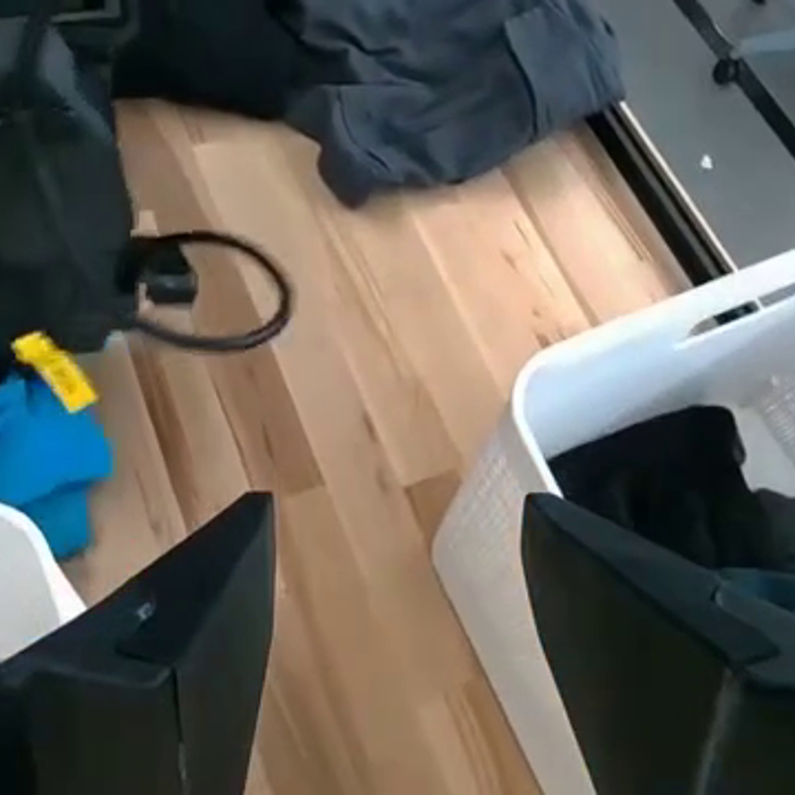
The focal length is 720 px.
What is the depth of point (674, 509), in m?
0.386
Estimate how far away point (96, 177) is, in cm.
28.3
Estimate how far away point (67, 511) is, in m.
0.415
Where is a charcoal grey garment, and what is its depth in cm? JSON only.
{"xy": [449, 78], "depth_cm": 53.7}
